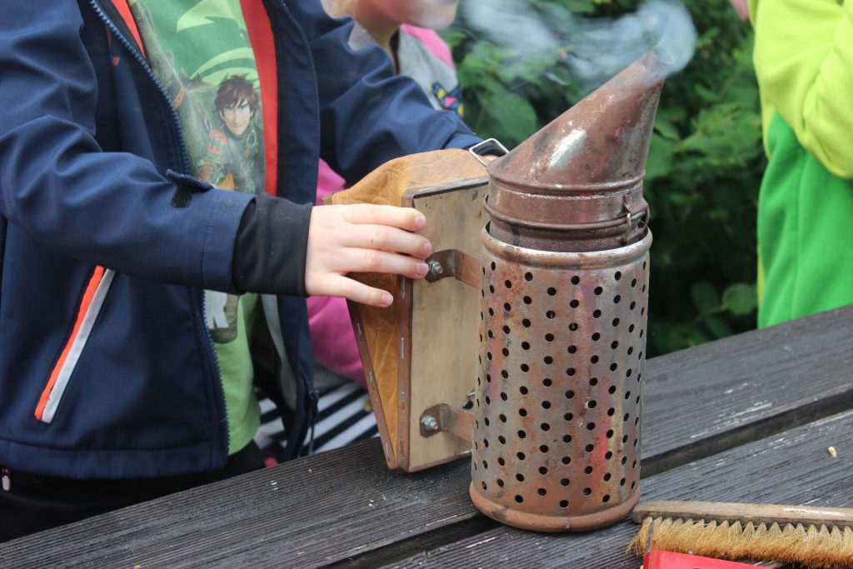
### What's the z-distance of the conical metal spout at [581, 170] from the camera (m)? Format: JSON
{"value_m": 0.894}

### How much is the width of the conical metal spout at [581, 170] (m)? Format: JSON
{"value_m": 0.088}

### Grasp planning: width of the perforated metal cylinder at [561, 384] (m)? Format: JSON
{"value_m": 0.102}

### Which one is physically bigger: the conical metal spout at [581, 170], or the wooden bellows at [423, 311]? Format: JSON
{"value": "wooden bellows"}

